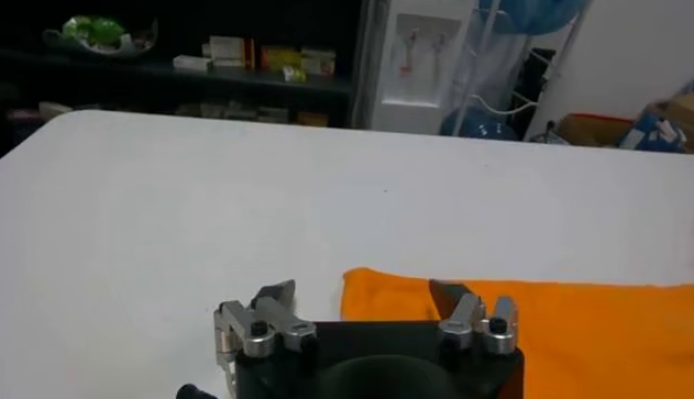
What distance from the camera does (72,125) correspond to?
0.362m

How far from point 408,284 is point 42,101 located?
195.1cm

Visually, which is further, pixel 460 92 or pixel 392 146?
pixel 460 92

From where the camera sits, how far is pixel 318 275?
0.249 m

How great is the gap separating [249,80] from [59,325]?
133.3 centimetres

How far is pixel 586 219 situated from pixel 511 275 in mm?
132

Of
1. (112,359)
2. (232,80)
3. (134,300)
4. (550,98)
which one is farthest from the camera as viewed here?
(550,98)

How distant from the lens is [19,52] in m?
1.305

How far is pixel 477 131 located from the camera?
5.202ft

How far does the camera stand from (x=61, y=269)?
0.227 m

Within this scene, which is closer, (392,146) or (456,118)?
(392,146)

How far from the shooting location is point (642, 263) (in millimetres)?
300

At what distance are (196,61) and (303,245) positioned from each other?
1.386m

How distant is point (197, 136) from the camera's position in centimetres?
37.6

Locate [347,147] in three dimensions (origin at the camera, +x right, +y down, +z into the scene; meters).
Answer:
(0.000, -0.056, 0.395)

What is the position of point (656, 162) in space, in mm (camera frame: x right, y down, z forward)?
(401, -48, 467)

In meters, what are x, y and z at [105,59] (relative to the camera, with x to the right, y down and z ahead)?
(-0.895, -0.515, 1.336)

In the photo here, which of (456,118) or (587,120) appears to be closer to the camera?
(456,118)

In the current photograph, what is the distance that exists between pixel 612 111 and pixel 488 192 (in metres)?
2.046

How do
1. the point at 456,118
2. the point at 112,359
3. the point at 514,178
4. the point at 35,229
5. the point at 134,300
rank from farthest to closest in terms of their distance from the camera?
the point at 456,118 → the point at 514,178 → the point at 35,229 → the point at 134,300 → the point at 112,359

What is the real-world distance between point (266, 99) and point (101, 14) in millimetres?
715

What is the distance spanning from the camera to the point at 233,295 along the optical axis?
0.746ft

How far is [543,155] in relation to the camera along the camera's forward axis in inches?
17.37
